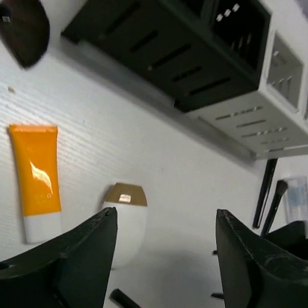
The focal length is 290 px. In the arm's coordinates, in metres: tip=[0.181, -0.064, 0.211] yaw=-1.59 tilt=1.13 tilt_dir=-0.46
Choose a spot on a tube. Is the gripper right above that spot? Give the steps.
Tube: at (36, 179)
Where the gripper would land: (46, 209)
Offset right in the image ≈ -0.010 m
Offset up in the image ≈ 0.029 m
Image right, in the arm's axes = (cos(yaw), sin(yaw)) = (cos(-1.59), sin(-1.59)) = (-0.019, -1.000)
Image up, in the arm's axes = (-sin(yaw), cos(yaw)) = (1.000, -0.019)
Move = offset right * image right + offset up * image up = -0.010 * (-0.019, -1.000) + 0.029 * (1.000, -0.019) = (0.029, 0.009) m
Target = tip + move = (0.181, -0.064) + (0.029, 0.009) = (0.210, -0.055) m
Length of the move = sqrt(0.029^2 + 0.009^2) = 0.030 m
Lined up (within 0.02 m)? 0.030 >= 0.02, so no
